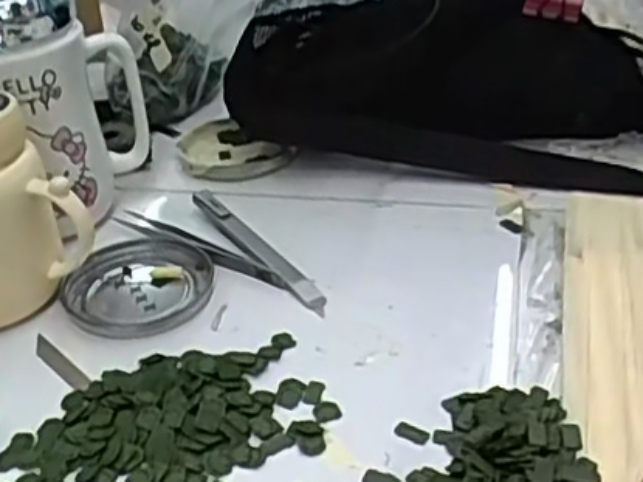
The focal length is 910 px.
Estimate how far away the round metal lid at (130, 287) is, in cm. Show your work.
Opposite edges: (59, 300), (215, 270)
Physical size ≈ 8.4 cm
Size in pixels = √((215 − 59)² + (300 − 270)²) = 159 px
Distance = focal length × physical size ÷ size in pixels = 910 × 8.4 ÷ 159 = 48.1 cm
